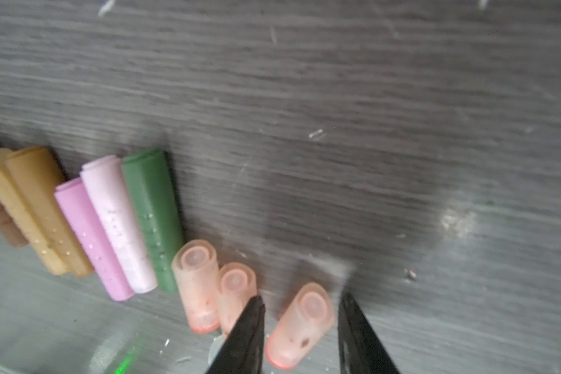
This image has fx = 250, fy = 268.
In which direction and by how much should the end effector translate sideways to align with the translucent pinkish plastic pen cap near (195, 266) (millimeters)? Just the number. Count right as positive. -37
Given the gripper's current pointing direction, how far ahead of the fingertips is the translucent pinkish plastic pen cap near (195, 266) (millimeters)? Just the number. 6
